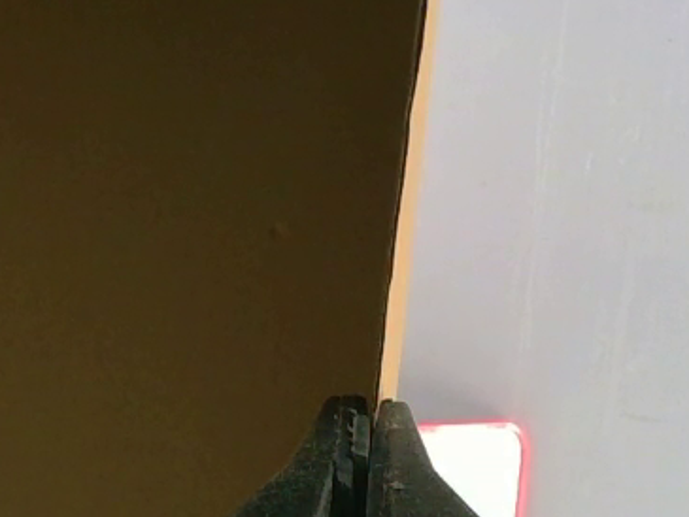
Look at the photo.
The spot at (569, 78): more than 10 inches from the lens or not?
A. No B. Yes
B. Yes

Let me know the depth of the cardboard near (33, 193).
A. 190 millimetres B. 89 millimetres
A. 190 millimetres

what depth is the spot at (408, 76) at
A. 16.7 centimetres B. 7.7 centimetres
A. 16.7 centimetres

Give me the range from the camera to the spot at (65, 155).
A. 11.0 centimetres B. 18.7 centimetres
B. 18.7 centimetres

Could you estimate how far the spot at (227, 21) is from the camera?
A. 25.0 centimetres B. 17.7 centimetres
B. 17.7 centimetres

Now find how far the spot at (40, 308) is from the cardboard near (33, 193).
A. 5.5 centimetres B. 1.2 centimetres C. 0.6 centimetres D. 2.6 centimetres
D. 2.6 centimetres

